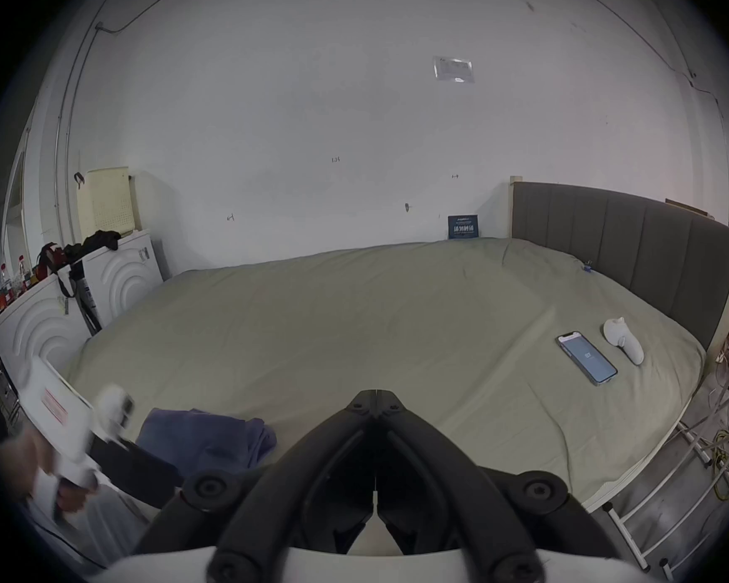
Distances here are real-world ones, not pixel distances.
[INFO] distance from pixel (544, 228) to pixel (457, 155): 575 mm
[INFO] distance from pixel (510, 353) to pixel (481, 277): 343 mm
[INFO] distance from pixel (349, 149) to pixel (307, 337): 967 mm
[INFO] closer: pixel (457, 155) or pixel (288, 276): pixel (288, 276)
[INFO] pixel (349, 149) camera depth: 1039 mm
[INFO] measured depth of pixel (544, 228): 805 mm
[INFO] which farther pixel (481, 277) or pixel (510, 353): pixel (481, 277)
